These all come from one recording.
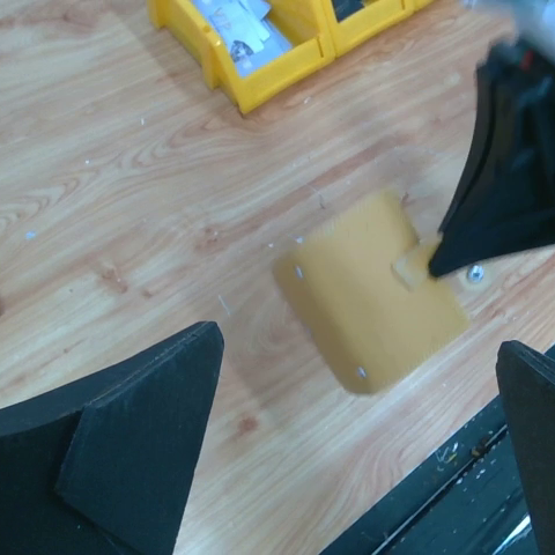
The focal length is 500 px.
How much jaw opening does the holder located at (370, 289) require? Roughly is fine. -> 4 inches
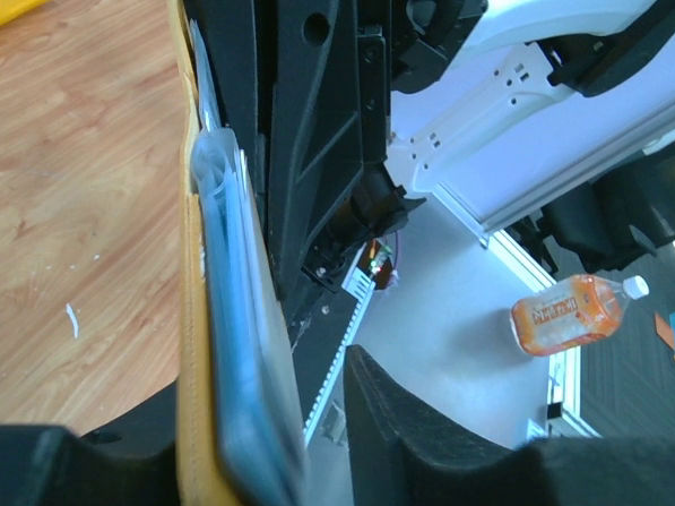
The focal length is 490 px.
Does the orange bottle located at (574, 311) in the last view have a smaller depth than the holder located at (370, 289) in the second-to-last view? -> no
